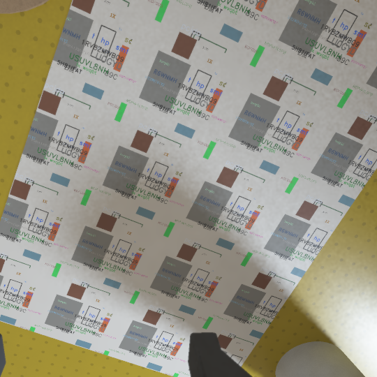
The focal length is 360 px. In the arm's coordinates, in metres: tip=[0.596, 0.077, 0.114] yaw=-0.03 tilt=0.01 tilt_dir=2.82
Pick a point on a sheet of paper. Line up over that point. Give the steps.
Sheet of paper: at (187, 170)
Going straight down, the gripper lands at: (114, 205)
Error right in the picture ≈ 0.046 m
Error up in the picture ≈ 0.024 m
Picture right, in the arm's axes = (cos(yaw), sin(yaw)) = (cos(-0.03), sin(-0.03)) = (1.000, -0.030)
Picture up, in the arm's axes = (-sin(yaw), cos(yaw)) = (0.030, 1.000)
Move = error right * picture right + error up * picture up = 0.046 * (1.000, -0.030) + 0.024 * (0.030, 1.000) = (0.047, 0.023) m
Target = tip + move = (0.596, 0.077) + (0.047, 0.023) = (0.643, 0.100) m
Distance to move = sqrt(0.047^2 + 0.023^2) = 0.052 m
Lined up to begin with (within 0.02 m)? 0.052 >= 0.02, so no
